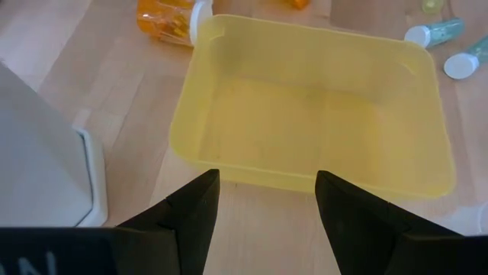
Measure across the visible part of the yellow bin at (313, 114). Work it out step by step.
True span ≈ 18.7 cm
Opposite edges: (183, 83), (447, 135)
Apparent span = √((447 − 183)² + (135 − 83)²) = 269 px
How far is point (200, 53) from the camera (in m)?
0.20
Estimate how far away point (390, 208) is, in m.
0.07
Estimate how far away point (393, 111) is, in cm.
23.3
